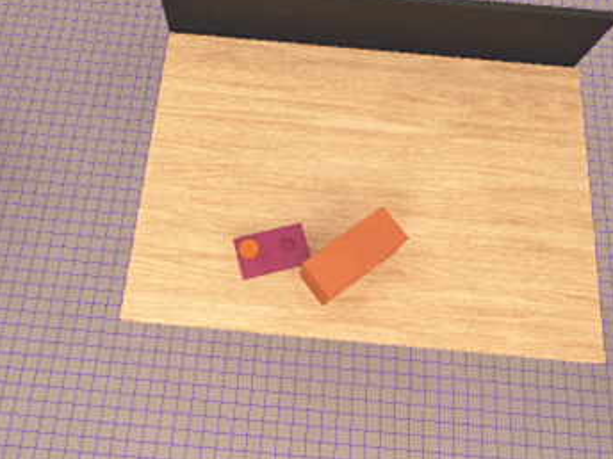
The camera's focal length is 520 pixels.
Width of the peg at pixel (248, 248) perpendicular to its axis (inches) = 1.4
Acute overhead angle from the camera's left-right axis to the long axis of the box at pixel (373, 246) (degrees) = 37
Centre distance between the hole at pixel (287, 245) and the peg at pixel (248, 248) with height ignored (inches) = 2.9
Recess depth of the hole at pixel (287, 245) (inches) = 0.5
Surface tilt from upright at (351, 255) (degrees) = 90
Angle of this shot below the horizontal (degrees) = 71
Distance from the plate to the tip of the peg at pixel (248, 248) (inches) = 0.5
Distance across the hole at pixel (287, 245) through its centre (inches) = 1.3
